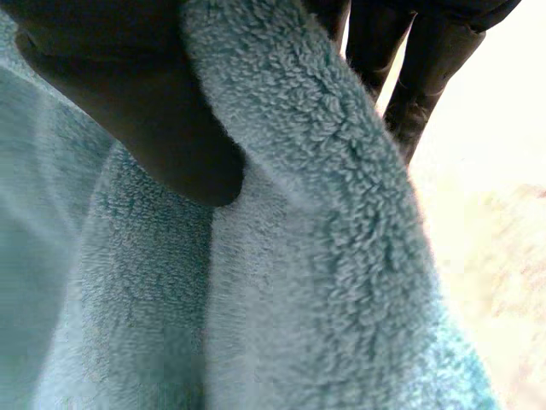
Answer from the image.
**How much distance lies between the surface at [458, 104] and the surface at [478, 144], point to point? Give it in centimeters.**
Roughly 7.9 centimetres

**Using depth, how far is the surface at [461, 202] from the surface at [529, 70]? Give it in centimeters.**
Roughly 23.1 centimetres

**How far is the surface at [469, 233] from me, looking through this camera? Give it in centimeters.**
Roughly 52.9 centimetres

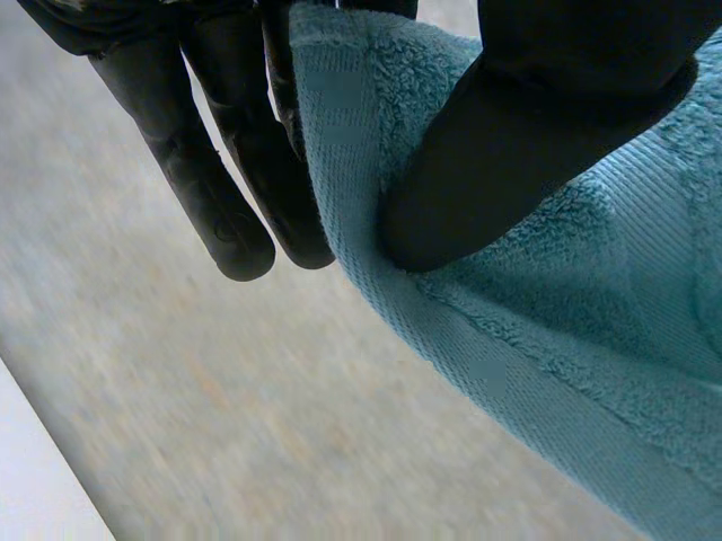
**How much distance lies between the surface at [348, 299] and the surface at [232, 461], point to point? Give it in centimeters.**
Roughly 28.8 centimetres

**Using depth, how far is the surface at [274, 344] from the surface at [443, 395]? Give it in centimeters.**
Roughly 26.3 centimetres

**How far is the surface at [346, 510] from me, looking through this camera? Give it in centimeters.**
Roughly 61.0 centimetres

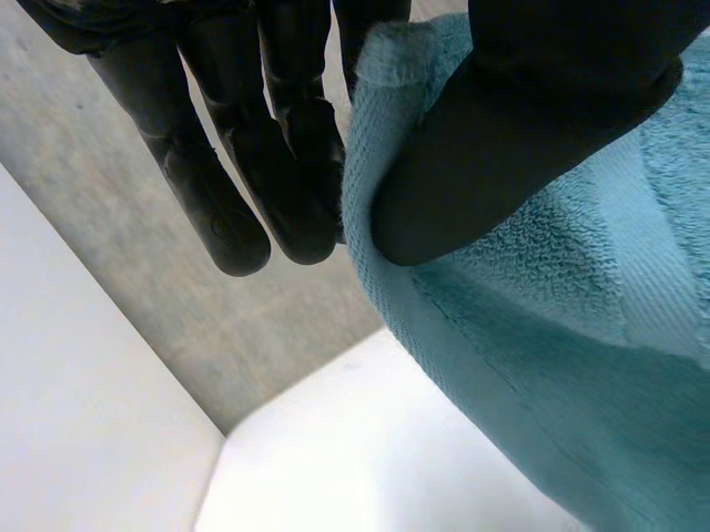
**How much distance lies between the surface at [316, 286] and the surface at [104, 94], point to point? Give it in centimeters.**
Roughly 36.8 centimetres

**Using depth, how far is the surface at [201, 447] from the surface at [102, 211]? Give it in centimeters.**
Roughly 33.9 centimetres

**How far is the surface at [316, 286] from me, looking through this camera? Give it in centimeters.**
Roughly 62.0 centimetres

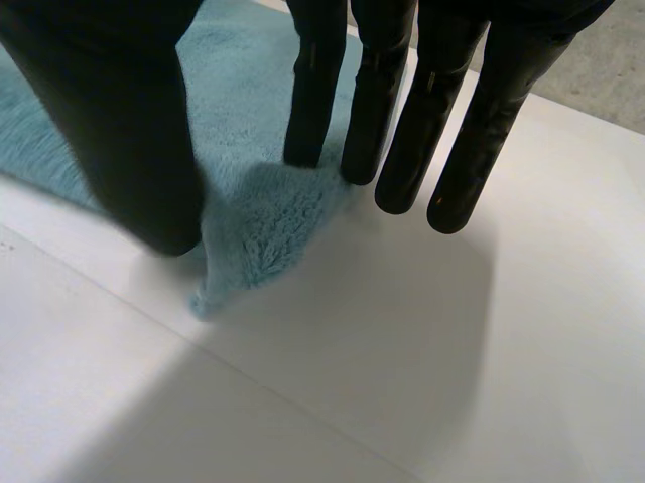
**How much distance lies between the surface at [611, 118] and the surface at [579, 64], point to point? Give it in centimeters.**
Roughly 7.7 centimetres

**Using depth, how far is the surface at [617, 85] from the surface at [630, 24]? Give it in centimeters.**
Roughly 6.3 centimetres

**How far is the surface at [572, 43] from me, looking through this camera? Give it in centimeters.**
Roughly 46.5 centimetres

